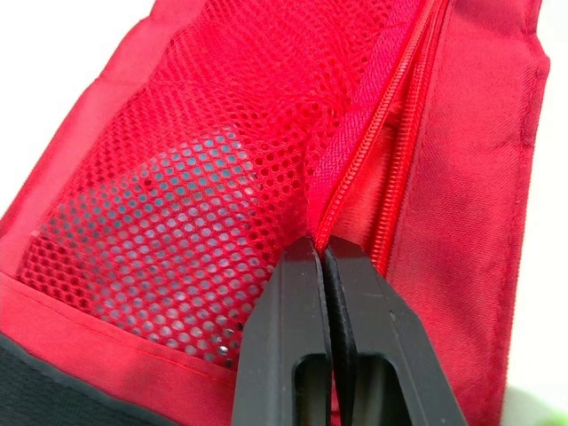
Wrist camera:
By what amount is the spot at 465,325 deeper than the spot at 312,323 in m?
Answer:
0.025
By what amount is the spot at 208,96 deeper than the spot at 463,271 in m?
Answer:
0.035
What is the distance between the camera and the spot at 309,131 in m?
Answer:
0.109
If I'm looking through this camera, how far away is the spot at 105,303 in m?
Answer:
0.100
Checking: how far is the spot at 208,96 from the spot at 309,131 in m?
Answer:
0.044
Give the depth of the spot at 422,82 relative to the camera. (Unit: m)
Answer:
0.109
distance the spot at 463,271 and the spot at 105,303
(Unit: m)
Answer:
0.101
